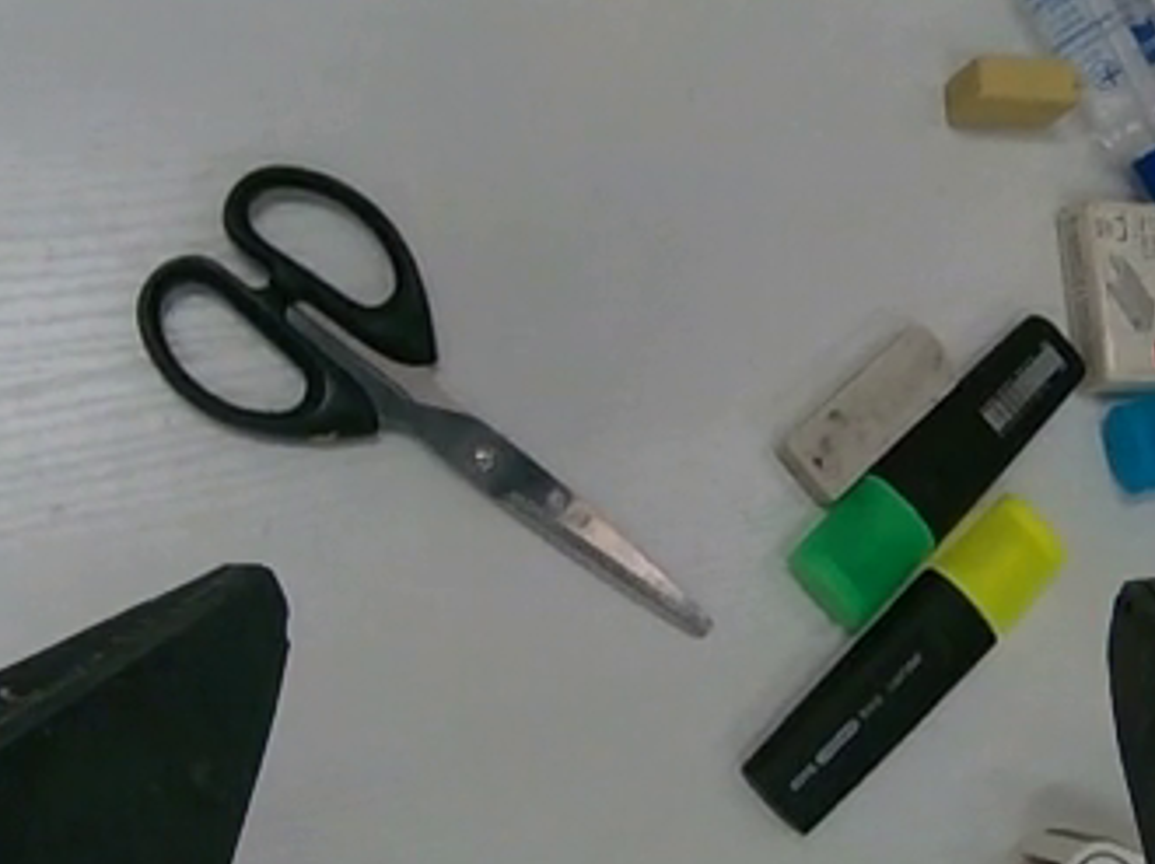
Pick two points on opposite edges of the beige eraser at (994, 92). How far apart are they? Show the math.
Actual size ≈ 3.8 cm
Edge pixels: (946, 92), (1079, 92)
Size in the image = 1079 - 946 = 133 px
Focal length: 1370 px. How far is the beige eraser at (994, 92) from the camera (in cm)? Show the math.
Depth = focal length * actual size / size in the image = 1370 * 3.8 / 133 = 39.1 cm
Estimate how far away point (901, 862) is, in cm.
35.5
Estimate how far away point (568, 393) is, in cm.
34.7
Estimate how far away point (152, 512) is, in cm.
31.2
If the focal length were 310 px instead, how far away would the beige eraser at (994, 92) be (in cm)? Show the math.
Depth = focal length * actual size / size in the image = 310 * 3.8 / 133 = 8.9 cm
